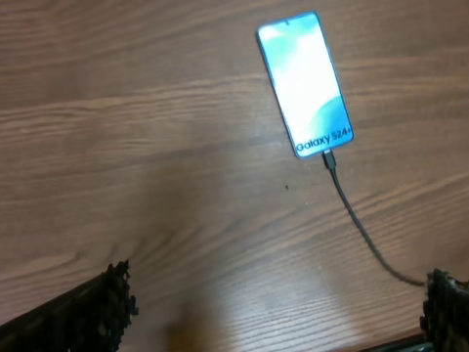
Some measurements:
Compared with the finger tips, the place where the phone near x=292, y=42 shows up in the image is higher.
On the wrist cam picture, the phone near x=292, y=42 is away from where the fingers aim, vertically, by 2.0 inches up.
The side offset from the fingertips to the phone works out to 0.5 inches to the right.
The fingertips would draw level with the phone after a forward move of 12.8 inches.
